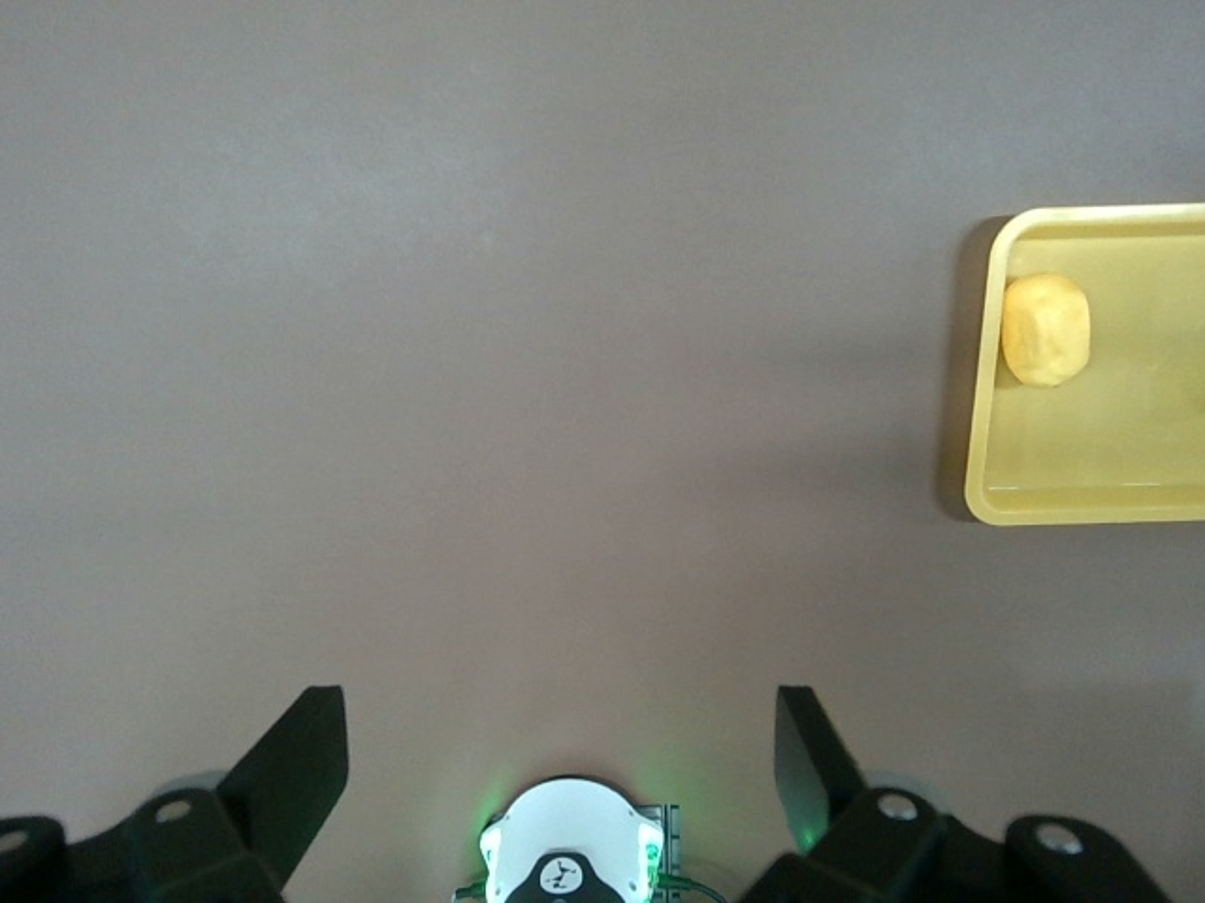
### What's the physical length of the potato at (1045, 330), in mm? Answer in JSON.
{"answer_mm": 87}

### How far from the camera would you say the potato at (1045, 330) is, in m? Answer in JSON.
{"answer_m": 0.55}

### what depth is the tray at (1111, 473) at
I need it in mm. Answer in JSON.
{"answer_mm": 624}

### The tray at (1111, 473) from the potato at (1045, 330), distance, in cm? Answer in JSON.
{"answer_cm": 17}

